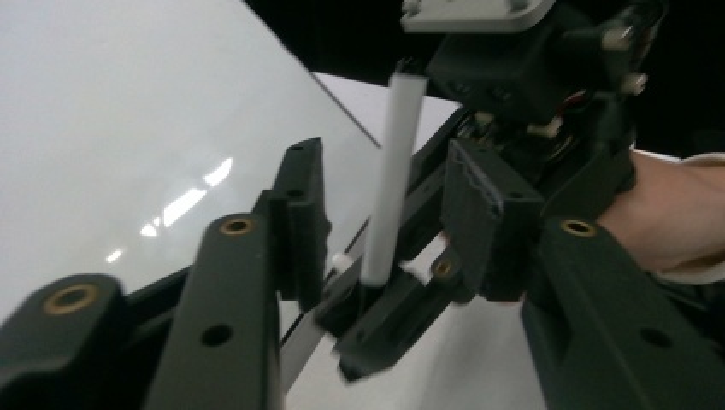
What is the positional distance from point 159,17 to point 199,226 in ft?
0.485

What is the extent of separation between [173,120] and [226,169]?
0.043 metres

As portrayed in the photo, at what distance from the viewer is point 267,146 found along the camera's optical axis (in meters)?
0.258

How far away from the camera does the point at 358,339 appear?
140 mm

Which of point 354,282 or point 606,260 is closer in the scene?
point 606,260

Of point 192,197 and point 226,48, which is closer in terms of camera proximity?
point 192,197

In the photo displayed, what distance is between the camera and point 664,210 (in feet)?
0.487

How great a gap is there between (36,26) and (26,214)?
110 mm

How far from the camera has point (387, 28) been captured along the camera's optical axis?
3.501 feet

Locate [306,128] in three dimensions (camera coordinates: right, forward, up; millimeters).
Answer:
(-43, 283, 58)

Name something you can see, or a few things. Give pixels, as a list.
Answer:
- white marker (389, 187)

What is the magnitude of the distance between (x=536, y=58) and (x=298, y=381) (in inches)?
8.53

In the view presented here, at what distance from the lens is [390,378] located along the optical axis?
0.232 metres

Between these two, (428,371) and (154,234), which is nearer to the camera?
(154,234)

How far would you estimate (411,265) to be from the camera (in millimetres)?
294

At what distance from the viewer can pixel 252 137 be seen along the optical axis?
25.4 centimetres

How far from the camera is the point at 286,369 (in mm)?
236

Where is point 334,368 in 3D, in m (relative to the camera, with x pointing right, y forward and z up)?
(-0.018, 0.237, -0.104)
